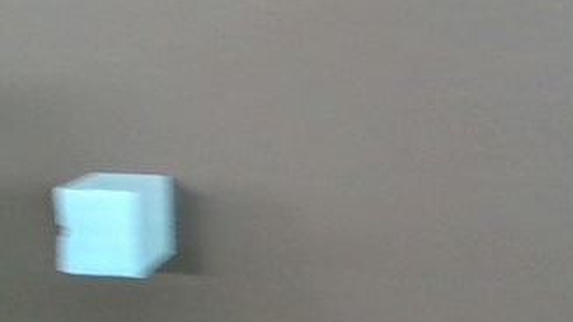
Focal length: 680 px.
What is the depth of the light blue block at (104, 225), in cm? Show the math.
Real span ≈ 8.6 cm
Endpoints: (58, 225), (174, 225)
Apparent span = 174 − 58 = 116 px
Distance from the camera = focal length × real span / apparent span = 680 × 8.6 / 116 = 50.4 cm
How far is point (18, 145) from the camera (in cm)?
53.1
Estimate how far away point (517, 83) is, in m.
0.475
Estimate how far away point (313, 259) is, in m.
0.519
